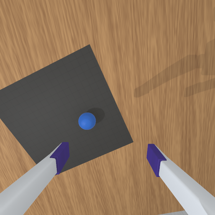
[request] Estimate the camera's range to the ball @ column 87, row 121. Give it in mm.
[reply] 227 millimeters
[request] Taking depth into account, what's the distance between the ball @ column 87, row 121 and the spot at pixel column 79, row 122? Give it in mm.
[reply] 21 millimeters
[request] Where along the depth axis is the spot at pixel column 172, row 126, counting from the camera? Give it in mm.
[reply] 286 millimeters
